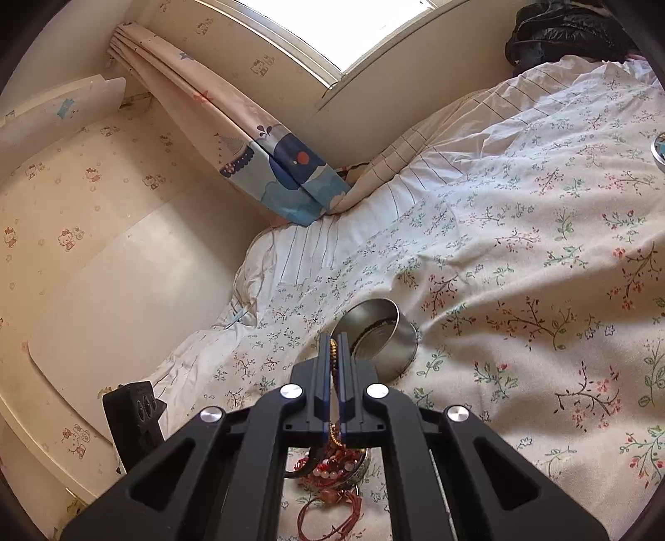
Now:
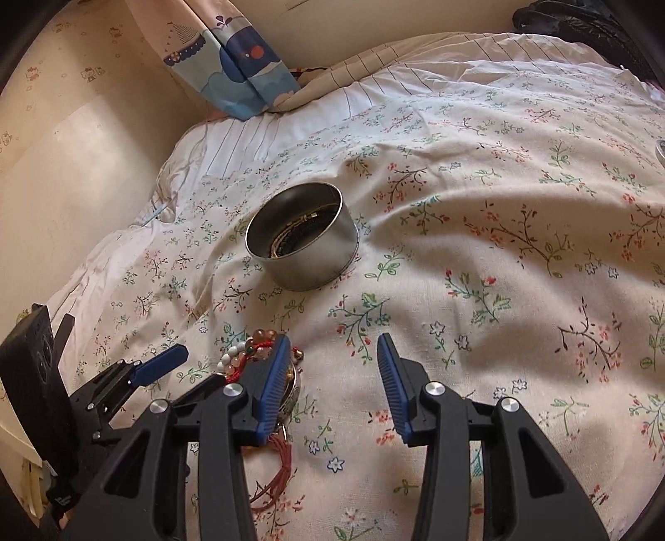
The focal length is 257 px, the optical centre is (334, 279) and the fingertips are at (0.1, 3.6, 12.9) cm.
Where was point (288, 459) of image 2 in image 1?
[358, 507]
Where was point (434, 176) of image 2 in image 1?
[463, 283]
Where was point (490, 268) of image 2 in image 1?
[503, 356]
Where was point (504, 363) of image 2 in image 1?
[517, 427]
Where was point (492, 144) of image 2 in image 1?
[507, 236]
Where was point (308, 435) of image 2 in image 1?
[373, 490]
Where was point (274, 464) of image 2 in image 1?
[348, 512]
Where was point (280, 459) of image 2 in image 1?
[352, 508]
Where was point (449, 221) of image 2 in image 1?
[475, 321]
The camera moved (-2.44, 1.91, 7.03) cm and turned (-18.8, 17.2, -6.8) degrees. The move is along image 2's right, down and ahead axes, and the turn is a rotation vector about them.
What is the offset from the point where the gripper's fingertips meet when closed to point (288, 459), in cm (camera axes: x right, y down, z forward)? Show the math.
In image 1: (358, 507)
Lens distortion: too large to triangulate
Depth by eye: about 13.1 cm
Right of the camera: about -2.9 cm
Down from the camera: about 11.4 cm
From the fingertips = (right, down, depth) - fingertips = (-2.9, 11.4, 13.1) - (0.1, 3.6, 12.9) = (-3.0, 7.8, 0.2) cm
Between the fingers? no
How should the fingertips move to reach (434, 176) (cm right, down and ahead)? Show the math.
In image 1: (463, 283)
Lens distortion: large, but it mostly cancels out here
Without the rotation = (463, 283) rotated by (18.8, -17.2, 6.8) degrees = (383, 210)
Shift in x = 383 - 434 = -51 px
Pixels from centre = 383 - 334 = 49 px
Depth = (focal length * move right - pixels from centre * move ahead) / shift = (257 * (-2.44) - 49 * 7.03) / (-51) = (-627.08 - 344.47) / (-51) = -971.55 / (-51) = 19.1 cm
Right of the camera: about 8.4 cm
Down from the camera: about -8.6 cm
From the fingertips = (right, down, depth) - fingertips = (8.4, -8.6, 19.1) - (0.1, 3.6, 12.9) = (8.3, -12.2, 6.2) cm
Between the fingers? no
